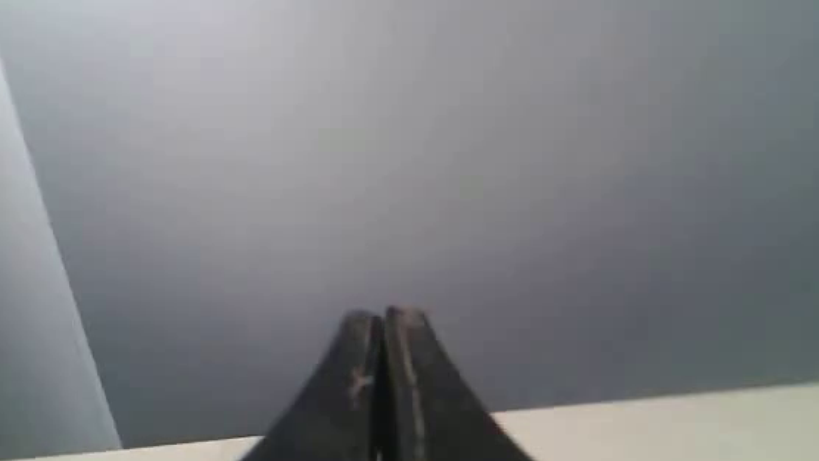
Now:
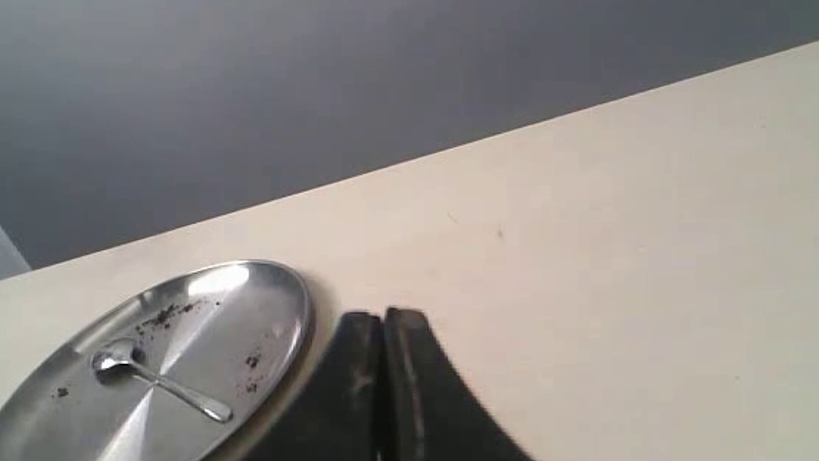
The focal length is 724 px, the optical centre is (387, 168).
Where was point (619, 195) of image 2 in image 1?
out of view
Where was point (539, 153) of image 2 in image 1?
[671, 446]
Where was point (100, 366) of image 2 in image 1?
out of view
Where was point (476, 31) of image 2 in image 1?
[604, 292]
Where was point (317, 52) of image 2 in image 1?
[444, 287]
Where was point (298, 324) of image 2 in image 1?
out of view
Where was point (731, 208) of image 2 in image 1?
out of view
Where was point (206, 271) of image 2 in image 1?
out of view
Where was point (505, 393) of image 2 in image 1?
out of view
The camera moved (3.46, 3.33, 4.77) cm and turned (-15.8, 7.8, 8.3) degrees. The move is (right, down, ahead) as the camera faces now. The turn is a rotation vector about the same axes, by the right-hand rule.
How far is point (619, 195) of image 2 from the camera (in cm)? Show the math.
In image 1: out of view, so can't triangulate
Depth ≈ 49.4 cm
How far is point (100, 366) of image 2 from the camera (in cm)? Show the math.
In image 1: out of view, so can't triangulate
Depth ≈ 55.9 cm
